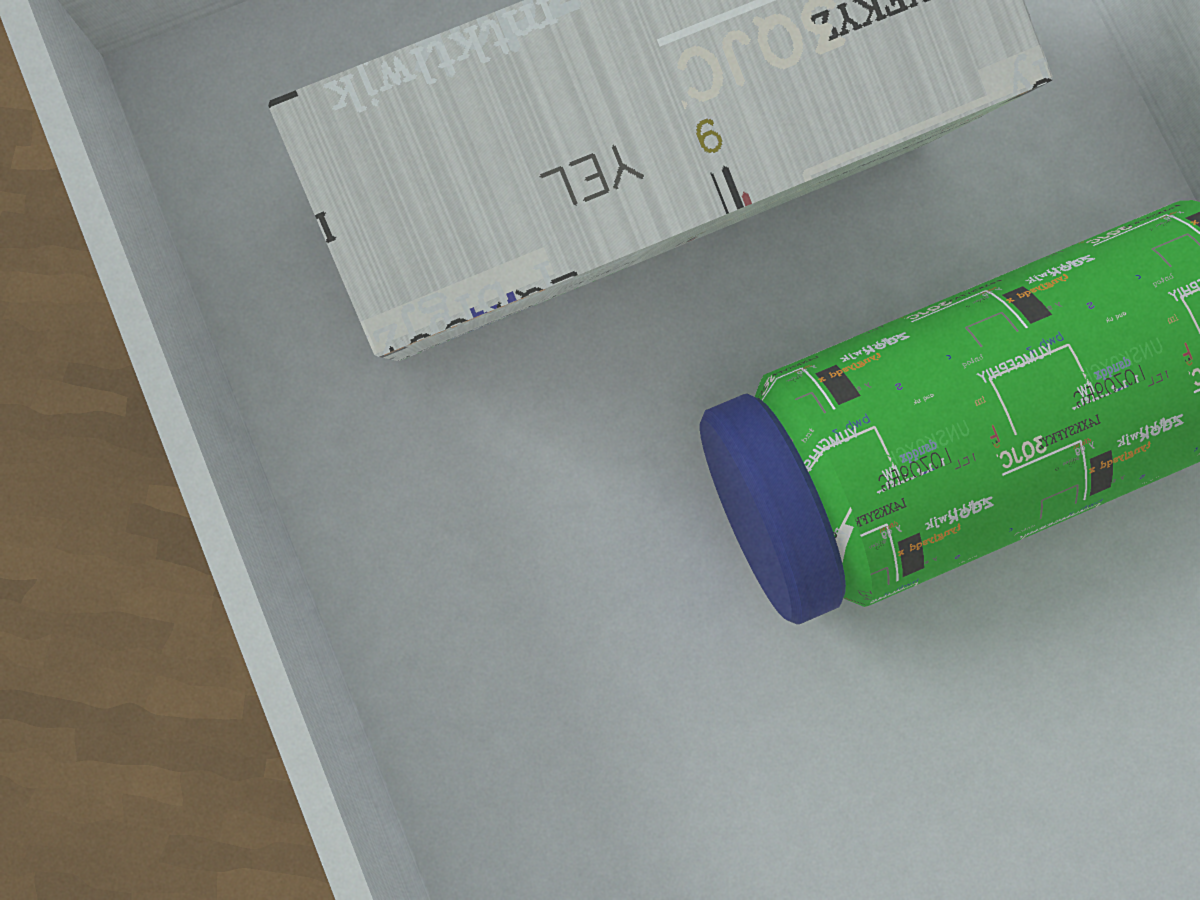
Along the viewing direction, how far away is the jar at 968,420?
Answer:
About 32.7 cm.
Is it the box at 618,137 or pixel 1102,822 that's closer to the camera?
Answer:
The box at 618,137.
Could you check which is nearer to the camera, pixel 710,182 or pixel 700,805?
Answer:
Pixel 710,182.
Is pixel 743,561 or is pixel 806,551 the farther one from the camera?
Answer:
Pixel 743,561.
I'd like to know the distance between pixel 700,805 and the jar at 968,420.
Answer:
About 13.1 cm.
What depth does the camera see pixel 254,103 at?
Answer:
About 40.9 cm.
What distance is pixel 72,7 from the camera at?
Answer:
About 38.3 cm.
